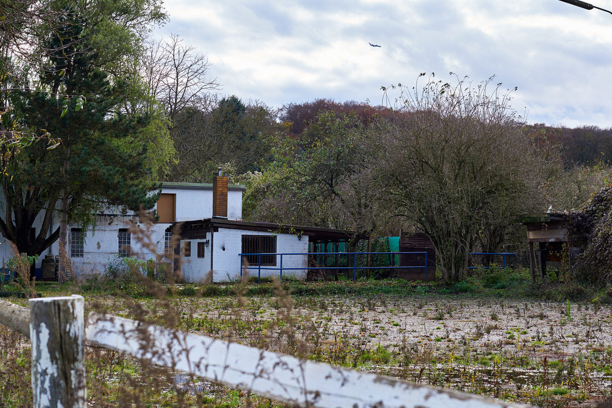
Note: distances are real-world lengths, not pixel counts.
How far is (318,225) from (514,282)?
12.9 m

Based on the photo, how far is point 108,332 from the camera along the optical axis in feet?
7.83

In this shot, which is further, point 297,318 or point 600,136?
point 600,136

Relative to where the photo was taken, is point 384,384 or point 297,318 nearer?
point 384,384

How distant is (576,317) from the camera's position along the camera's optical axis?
50.0ft

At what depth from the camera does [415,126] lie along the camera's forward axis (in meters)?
24.2

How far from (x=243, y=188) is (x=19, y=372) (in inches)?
1276

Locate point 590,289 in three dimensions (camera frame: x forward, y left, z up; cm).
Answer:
(2083, -901, -273)

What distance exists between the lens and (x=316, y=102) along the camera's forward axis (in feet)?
176

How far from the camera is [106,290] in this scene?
3.00 meters

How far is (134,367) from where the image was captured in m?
7.33

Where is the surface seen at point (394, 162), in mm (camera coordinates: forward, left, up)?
(24252, -3254, 1510)

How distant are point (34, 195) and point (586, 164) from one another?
36.6 m

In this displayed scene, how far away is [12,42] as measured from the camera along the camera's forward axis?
20.9ft

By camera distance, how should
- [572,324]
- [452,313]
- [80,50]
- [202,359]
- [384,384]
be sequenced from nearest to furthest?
1. [384,384]
2. [202,359]
3. [80,50]
4. [572,324]
5. [452,313]

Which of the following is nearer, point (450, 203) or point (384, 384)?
point (384, 384)

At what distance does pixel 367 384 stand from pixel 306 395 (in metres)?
0.18

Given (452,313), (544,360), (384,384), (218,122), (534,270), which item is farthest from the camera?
(218,122)

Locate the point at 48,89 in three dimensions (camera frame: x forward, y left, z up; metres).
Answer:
(27.41, 10.61, 4.72)

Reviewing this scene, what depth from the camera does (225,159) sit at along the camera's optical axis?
1773 inches

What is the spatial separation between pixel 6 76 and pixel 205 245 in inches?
433

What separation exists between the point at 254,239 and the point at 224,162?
1500cm

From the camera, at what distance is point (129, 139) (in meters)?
31.4
